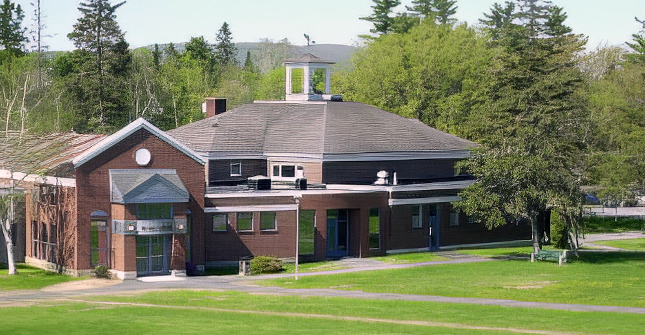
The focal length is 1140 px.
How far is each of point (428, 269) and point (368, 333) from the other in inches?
877

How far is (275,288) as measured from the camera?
54781 millimetres

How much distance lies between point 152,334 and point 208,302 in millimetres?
9247

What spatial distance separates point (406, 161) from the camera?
76.6 meters

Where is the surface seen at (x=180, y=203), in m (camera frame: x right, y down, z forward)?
(-7.49, 1.89, 60.09)

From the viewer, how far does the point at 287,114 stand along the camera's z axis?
261ft

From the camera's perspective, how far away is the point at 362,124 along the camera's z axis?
77.5 m

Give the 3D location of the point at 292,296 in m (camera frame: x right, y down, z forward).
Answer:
(-1.35, 5.82, 51.34)

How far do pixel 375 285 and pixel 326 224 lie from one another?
12.3 m

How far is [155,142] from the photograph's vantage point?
61.8m

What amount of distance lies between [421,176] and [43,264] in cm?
2717

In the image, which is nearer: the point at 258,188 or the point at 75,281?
the point at 75,281

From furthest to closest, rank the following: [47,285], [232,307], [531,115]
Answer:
[531,115] → [47,285] → [232,307]

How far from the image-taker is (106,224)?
60.2 m

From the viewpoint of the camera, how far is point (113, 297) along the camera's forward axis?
50.8 meters

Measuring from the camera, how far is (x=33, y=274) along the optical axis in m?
59.6

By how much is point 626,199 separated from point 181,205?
32.2m

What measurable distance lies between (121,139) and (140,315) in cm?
1841

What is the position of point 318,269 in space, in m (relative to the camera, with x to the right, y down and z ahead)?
(-0.20, 5.67, 63.31)

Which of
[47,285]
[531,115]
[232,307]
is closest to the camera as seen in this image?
[232,307]

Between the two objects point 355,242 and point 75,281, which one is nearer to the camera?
point 75,281

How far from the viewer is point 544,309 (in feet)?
157

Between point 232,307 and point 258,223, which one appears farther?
point 258,223
